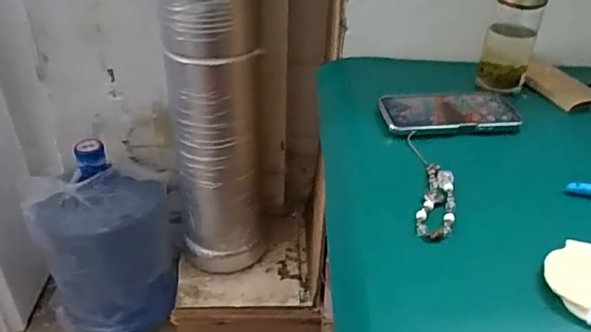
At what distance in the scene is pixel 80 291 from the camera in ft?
3.77

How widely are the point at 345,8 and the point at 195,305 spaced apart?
0.74 meters

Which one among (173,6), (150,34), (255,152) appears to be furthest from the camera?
(255,152)

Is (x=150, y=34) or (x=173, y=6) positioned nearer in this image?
(x=173, y=6)

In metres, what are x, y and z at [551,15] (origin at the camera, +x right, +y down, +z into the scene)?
(0.385, -0.227, 0.779)

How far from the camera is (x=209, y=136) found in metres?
1.05

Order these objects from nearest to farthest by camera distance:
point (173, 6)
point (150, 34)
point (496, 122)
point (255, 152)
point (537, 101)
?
point (496, 122)
point (537, 101)
point (173, 6)
point (150, 34)
point (255, 152)

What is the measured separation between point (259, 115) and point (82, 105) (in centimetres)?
41.2

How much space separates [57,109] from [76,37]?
0.21 meters

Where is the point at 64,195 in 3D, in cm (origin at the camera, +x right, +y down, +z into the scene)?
(-46.3, 5.8, 107.7)

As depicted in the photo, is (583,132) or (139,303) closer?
(583,132)

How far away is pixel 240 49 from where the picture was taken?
986mm

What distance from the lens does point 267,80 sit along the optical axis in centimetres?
109.3

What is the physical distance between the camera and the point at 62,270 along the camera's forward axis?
111.4 cm

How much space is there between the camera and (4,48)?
3.509 feet

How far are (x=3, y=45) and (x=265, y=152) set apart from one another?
57.6 cm

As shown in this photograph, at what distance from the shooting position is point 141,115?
1.21m

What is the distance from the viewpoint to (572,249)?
18.15 inches

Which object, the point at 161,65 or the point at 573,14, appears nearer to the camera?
the point at 573,14

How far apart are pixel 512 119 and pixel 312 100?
0.71 meters

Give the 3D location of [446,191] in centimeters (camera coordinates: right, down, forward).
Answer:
(15.5, 2.6, 53.9)

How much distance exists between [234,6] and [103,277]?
2.012 feet

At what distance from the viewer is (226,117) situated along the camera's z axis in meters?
1.03
